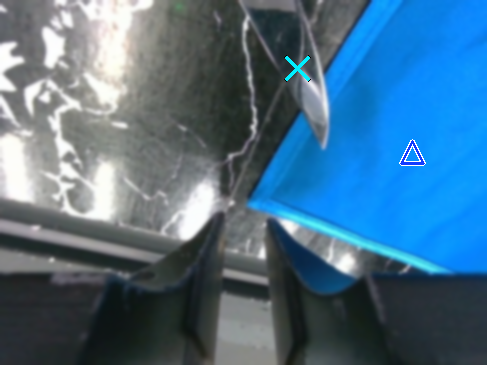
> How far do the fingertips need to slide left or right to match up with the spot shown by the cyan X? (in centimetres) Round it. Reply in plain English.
Something like 2 centimetres to the right.
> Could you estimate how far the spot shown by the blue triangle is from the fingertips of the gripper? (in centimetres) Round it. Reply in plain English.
Around 9 centimetres to the spot shown by the blue triangle.
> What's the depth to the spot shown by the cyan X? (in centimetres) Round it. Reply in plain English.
Looks like 11 centimetres.
